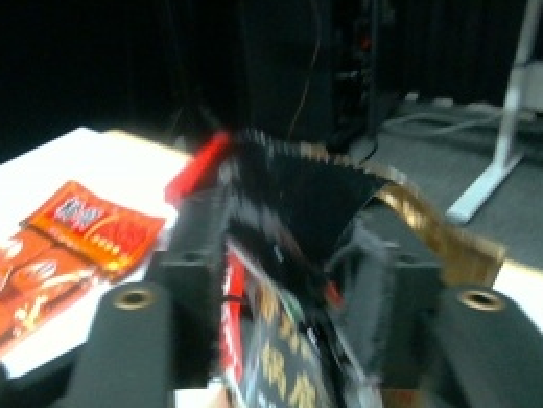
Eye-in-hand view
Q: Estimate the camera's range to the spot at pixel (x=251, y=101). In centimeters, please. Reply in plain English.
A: From the viewpoint of this photo, the spot at pixel (x=251, y=101) is 163.9 cm away.
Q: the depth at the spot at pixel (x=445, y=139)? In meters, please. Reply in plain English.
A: The camera is separated from the spot at pixel (x=445, y=139) by 1.918 m.
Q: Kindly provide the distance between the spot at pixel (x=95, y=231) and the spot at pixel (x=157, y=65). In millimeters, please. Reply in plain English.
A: Between the spot at pixel (x=95, y=231) and the spot at pixel (x=157, y=65), the distance is 1323 mm.
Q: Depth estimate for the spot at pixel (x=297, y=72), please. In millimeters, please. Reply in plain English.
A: The spot at pixel (x=297, y=72) appears at a camera distance of 1639 mm.
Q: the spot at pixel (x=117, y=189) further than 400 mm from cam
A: yes
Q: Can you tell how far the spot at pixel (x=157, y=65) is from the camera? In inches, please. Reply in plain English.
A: The camera is separated from the spot at pixel (x=157, y=65) by 65.5 in.
